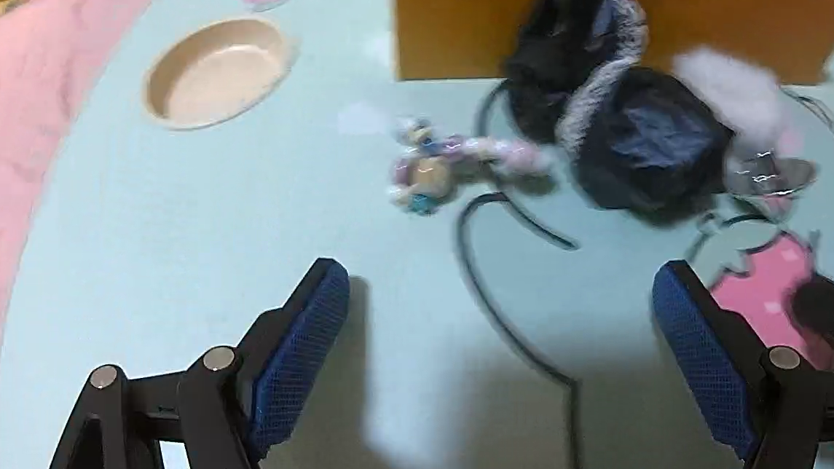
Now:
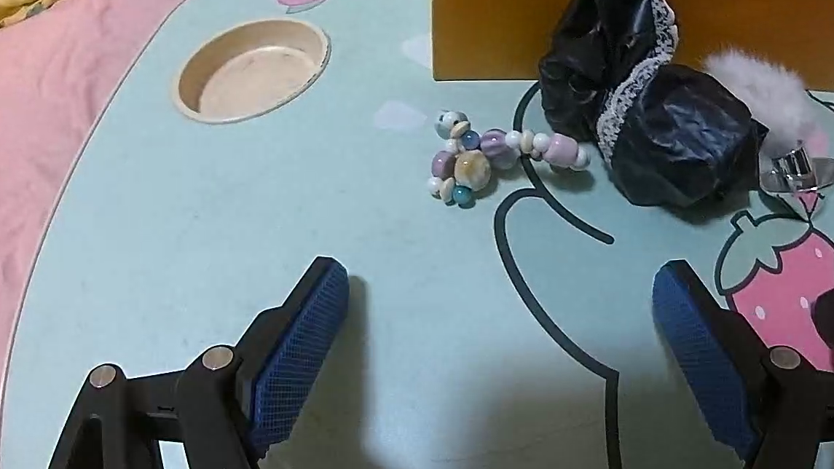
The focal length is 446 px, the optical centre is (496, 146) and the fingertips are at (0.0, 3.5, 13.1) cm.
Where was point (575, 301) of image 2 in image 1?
[537, 310]
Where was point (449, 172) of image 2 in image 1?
[409, 179]
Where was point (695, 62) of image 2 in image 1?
[663, 62]
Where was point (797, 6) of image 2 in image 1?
[772, 1]
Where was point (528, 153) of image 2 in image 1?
[489, 159]
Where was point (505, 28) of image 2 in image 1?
[468, 28]
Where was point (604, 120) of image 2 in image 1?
[566, 126]
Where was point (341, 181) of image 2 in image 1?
[304, 189]
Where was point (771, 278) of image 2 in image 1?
[738, 282]
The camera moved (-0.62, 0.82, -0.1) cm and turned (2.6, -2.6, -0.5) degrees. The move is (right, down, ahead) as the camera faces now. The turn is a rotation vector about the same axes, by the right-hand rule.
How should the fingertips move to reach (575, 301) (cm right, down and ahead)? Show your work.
Same point in image 1: (537, 310)
Lens distortion: small
Without the rotation = (537, 310) rotated by (-2.6, 2.6, 0.5) degrees = (557, 335)
Parallax in y = 335 - 301 = 34 px
Pixels from centre = 335 - 146 = 189 px
Depth = (focal length * move down - pixels from centre * move ahead) / parallax = (446 * 0.82 - 189 * (-0.1)) / 34 = (365.72 - (-18.9)) / 34 = 384.62 / 34 = 11.3 cm
Right of the camera: about 2.1 cm
Down from the camera: about 4.2 cm
From the fingertips = (right, down, depth) - fingertips = (2.1, 4.2, 11.3) - (0.0, 3.5, 13.1) = (2.1, 0.7, -1.8) cm
Between the fingers? maybe
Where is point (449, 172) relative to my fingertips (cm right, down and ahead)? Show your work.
Same point in image 1: (409, 179)
Lens distortion: small
Without the rotation = (409, 179) rotated by (-2.6, 2.6, 0.5) degrees = (429, 198)
Parallax in y = 198 - 172 = 26 px
Pixels from centre = 198 - 146 = 52 px
Depth = (focal length * move down - pixels from centre * move ahead) / parallax = (446 * 0.82 - 52 * (-0.1)) / 26 = (365.72 - (-5.2)) / 26 = 370.92 / 26 = 14.3 cm
Right of the camera = (x - centre x) * depth / focal length = (449 - 496) * 14.3 / 446 = -1.5 cm
Down from the camera = (y - centre y) * depth / focal length = (172 - 146) * 14.3 / 446 = 0.8 cm
From the fingertips = (right, down, depth) - fingertips = (-1.5, 0.8, 14.3) - (0.0, 3.5, 13.1) = (-1.5, -2.7, 1.2) cm
Between the fingers? no
